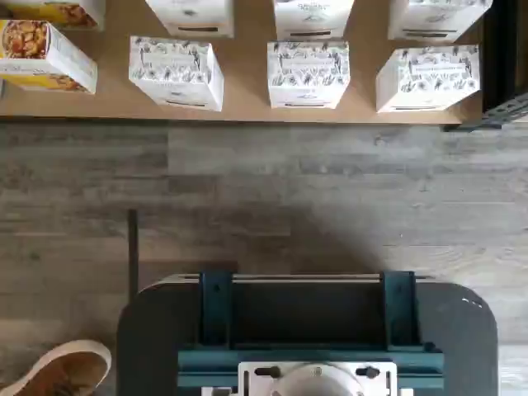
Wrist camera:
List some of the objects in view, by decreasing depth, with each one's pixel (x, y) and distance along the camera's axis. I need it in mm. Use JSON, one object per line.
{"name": "white patterned box", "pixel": [428, 21], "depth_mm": 831}
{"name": "white patterned box", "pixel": [294, 19], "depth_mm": 826}
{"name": "white patterned box", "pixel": [182, 73], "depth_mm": 751}
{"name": "white patterned box", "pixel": [310, 74], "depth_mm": 747}
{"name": "white patterned box", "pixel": [428, 78], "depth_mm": 744}
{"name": "yellow and white food box", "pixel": [35, 55], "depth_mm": 743}

